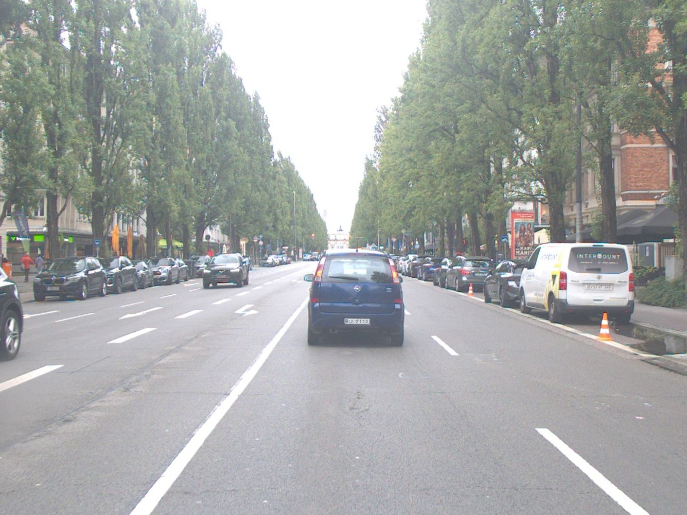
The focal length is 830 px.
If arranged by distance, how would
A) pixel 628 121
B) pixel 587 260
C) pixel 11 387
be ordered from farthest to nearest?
pixel 628 121, pixel 587 260, pixel 11 387

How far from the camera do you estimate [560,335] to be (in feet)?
53.7

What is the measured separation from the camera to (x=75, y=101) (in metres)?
47.5

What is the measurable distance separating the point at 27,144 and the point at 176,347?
27.8 meters

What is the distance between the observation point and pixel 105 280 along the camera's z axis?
35653mm

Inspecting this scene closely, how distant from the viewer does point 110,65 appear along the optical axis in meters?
54.6

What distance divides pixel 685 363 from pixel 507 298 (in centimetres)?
1372

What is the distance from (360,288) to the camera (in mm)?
13490

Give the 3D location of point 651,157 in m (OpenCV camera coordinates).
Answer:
(18.94, -5.83, 50.42)

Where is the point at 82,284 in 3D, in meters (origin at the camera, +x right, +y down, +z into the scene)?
(-10.02, 0.98, 32.22)

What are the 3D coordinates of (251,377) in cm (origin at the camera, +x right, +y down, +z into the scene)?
(-115, 143, 1040)

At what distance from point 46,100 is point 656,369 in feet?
105

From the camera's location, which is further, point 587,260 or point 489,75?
point 489,75

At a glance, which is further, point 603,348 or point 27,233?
point 27,233

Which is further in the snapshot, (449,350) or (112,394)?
(449,350)

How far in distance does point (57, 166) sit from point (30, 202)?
256cm

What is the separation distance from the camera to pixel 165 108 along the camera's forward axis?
71111 mm

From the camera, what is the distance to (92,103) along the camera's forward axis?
180ft

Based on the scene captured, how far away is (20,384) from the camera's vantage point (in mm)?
10065

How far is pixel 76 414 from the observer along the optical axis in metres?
7.98

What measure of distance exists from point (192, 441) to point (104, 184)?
167 feet

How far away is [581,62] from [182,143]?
49.0 m

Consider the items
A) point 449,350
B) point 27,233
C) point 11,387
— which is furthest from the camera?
point 27,233
